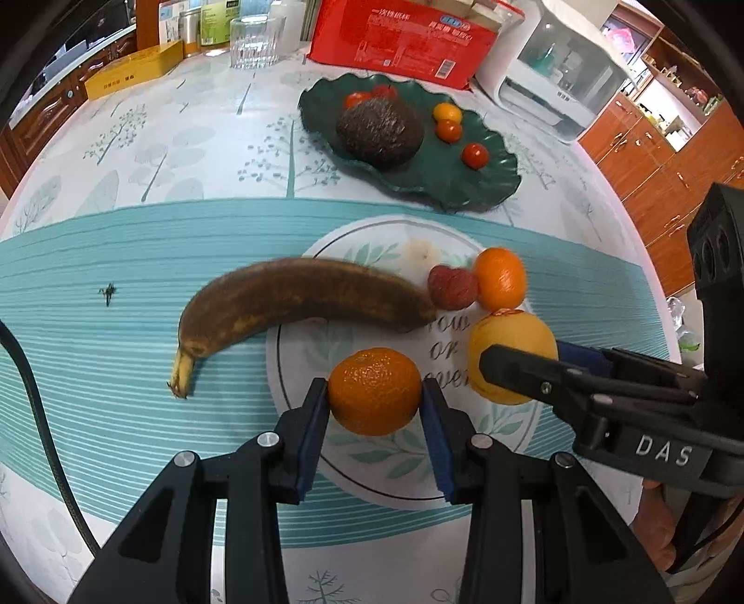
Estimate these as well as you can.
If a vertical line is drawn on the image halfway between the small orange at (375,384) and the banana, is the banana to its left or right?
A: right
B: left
B

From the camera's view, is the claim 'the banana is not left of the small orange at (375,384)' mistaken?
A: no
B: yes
B

